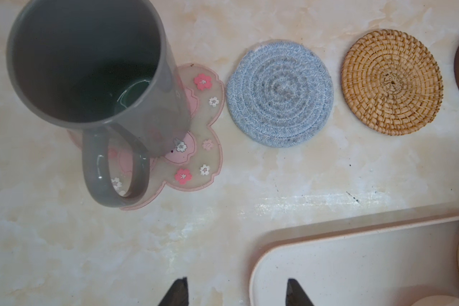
> Which direction, left or right, aligns the end effector with the grey cup near (x=91, y=66)? Answer in JSON.
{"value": "left"}
> Say whether the pink flower coaster near (x=187, y=169) is less than 20 cm from the pincer tips. Answer in JSON.
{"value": true}
> How far apart sideways are the gripper tips and the grey-blue coaster near (x=281, y=82), and in what direction? (Unit: cm) Answer in JSON. Count right as positive.
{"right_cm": 4}
> How far to go forward till I'm level with the grey cup near (x=91, y=66)? (Unit: cm) Answer in JSON.
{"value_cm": 13}
> How far ahead of the fingertips, in the direction they point, is the grey-blue coaster near (x=281, y=82)? (Unit: cm) Answer in JSON.
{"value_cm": 19}
